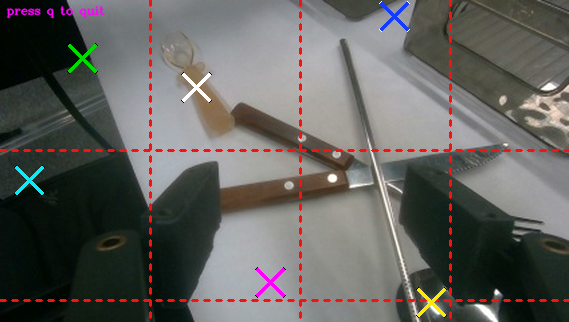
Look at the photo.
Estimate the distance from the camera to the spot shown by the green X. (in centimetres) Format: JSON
{"answer_cm": 119}

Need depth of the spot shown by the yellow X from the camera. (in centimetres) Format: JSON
{"answer_cm": 15}

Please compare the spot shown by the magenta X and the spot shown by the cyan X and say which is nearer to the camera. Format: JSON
{"answer": "spot shown by the magenta X"}

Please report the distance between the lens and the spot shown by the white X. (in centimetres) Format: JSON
{"answer_cm": 24}

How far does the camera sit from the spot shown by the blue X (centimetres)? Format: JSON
{"answer_cm": 29}

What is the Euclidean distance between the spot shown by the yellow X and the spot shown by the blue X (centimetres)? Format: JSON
{"answer_cm": 26}

